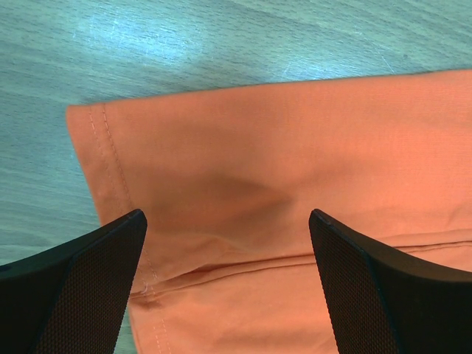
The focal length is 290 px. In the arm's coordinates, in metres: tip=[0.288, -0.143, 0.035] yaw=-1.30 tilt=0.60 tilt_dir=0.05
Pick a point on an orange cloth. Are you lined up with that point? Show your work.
Orange cloth: pixel (226, 169)
Going straight down, the gripper lands at: (222, 203)
Gap right in the image: about 0.002 m
Gap up in the image: about 0.020 m
Image right, in the arm's axes = (cos(yaw), sin(yaw)) = (cos(-1.30), sin(-1.30)) = (0.267, -0.964)
Image up, in the arm's axes = (-sin(yaw), cos(yaw)) = (0.964, 0.267)
Move = gap right * image right + gap up * image up = 0.002 * (0.267, -0.964) + 0.020 * (0.964, 0.267) = (0.020, 0.003) m
Target = tip + move = (0.288, -0.143) + (0.020, 0.003) = (0.308, -0.140) m
Distance to move = sqrt(0.020^2 + 0.003^2) = 0.02022 m
Lined up (within 0.02 m)? 0.02022 >= 0.02, so no
